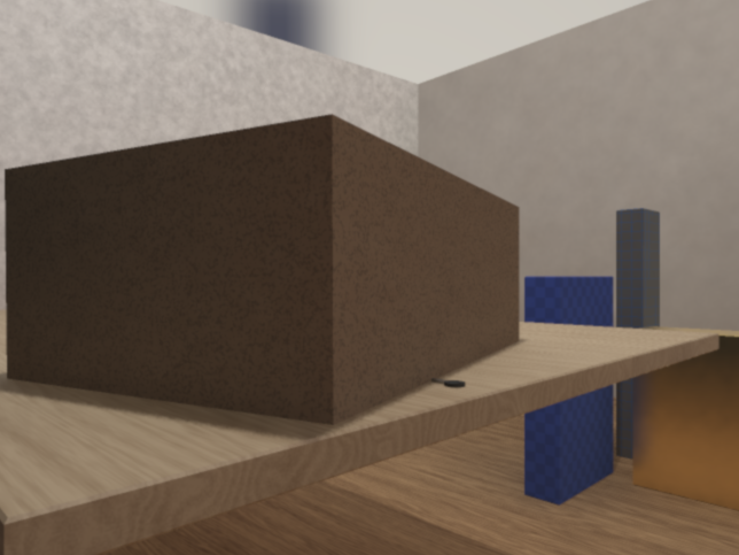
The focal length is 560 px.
Work out whether the point at 388,271 or the point at 500,299 is the more distant one.

point at 500,299

Work out whether the point at 306,351 or the point at 49,221 is the more distant one.

point at 49,221

Work out whether the point at 80,261 or the point at 590,402 is the more distant one.

point at 590,402

